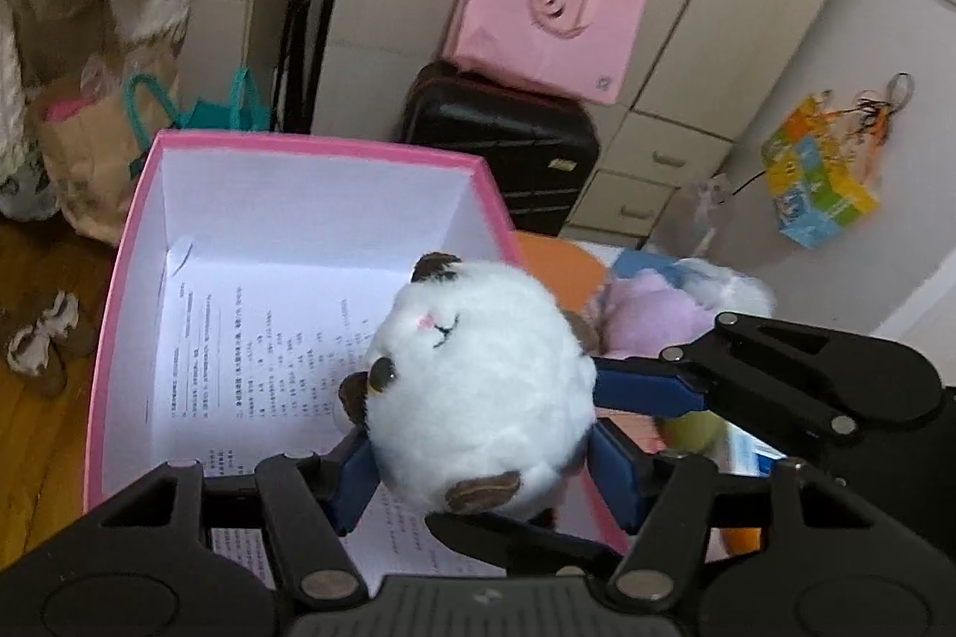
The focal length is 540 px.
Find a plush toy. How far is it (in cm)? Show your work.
Pixel: (471, 400)
Edge pixels: (410, 507), (545, 289)
Span in pixels = √((545 − 410)² + (507 − 289)²) = 256 px
Real span ≈ 6.7 cm
Distance = focal length × real span / span in pixels = 540 × 6.7 / 256 = 14.1 cm
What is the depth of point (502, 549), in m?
0.120
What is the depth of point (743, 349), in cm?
16.9
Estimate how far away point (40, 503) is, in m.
0.671
